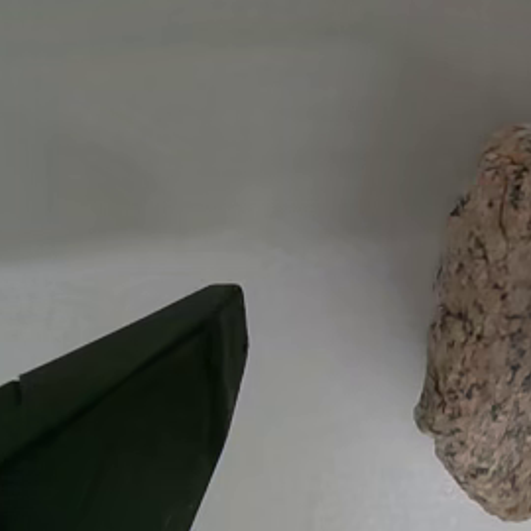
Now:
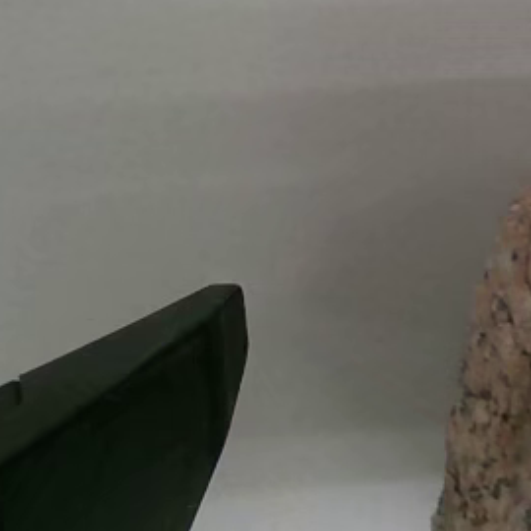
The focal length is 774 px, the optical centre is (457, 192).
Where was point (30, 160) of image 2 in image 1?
[32, 78]
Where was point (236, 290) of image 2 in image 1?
on the gripper
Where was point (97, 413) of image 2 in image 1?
on the gripper
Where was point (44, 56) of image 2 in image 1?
out of view
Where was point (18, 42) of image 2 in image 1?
out of view
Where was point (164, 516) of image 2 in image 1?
on the gripper
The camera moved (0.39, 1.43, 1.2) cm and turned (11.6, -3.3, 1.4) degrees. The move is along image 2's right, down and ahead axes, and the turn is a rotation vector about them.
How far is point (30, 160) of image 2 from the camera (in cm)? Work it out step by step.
Match in image 1: (32, 78)
Lens distortion: small
Without the rotation = (32, 78) rotated by (-11.6, 3.3, -1.4) degrees = (91, 246)
Parallax in y = 246 − 160 = 86 px
Pixels from centre = 246 − 192 = 54 px
Depth = (focal length × move down − pixels from centre × move ahead) ÷ parallax = (774 × 1.43 − 54 × 1.2) ÷ 86 = (1106.82 − 64.8) ÷ 86 = 1042.02 ÷ 86 = 12.1 cm
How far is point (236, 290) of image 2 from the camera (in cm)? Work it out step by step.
Match in image 1: it moves with the camera, so can't triangulate
Depth ≈ 10.6 cm
